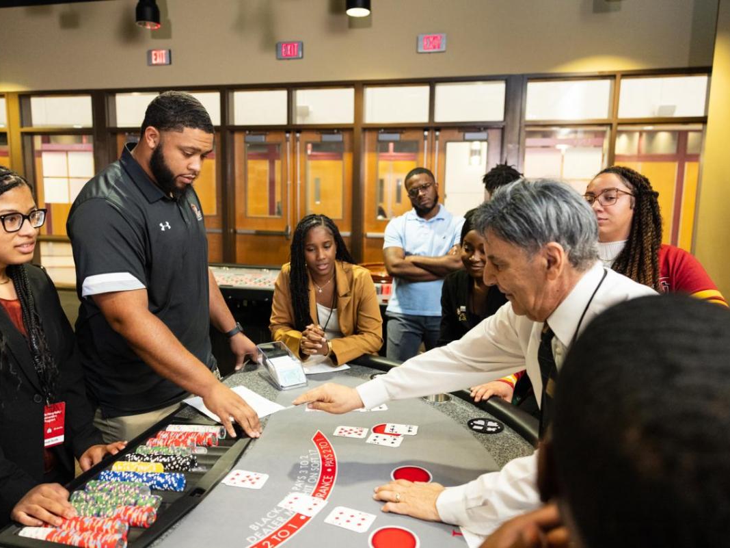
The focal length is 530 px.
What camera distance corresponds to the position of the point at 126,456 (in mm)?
1331

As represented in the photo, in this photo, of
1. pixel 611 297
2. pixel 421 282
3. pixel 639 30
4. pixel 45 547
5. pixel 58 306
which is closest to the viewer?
pixel 45 547

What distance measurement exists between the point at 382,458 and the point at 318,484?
21cm

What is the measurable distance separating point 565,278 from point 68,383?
1472 mm

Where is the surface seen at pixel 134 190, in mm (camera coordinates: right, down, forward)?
(-766, -278, 1741)

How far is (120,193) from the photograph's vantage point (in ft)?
5.55

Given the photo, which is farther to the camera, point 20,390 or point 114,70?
point 114,70

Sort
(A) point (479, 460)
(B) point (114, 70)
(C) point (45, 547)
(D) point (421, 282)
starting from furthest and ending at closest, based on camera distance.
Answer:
(B) point (114, 70) → (D) point (421, 282) → (A) point (479, 460) → (C) point (45, 547)

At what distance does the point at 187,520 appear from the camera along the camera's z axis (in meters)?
1.09

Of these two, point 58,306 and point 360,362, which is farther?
point 360,362

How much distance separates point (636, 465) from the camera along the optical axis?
1.02ft

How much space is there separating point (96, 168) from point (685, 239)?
666 centimetres

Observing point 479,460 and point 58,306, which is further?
point 58,306

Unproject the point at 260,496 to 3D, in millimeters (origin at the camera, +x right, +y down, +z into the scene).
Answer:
(-238, 503, 1191)

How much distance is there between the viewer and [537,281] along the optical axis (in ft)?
3.96

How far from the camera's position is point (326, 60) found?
566cm

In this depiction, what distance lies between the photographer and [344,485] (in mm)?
1253

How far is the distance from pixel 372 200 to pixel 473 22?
2.05m

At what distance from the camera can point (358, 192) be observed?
19.2 ft

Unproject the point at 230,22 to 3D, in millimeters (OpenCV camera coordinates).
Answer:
(-1482, -2773, 5795)

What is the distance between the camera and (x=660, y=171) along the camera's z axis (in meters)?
5.40

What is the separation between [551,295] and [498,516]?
490 mm

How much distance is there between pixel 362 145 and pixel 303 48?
1.20m
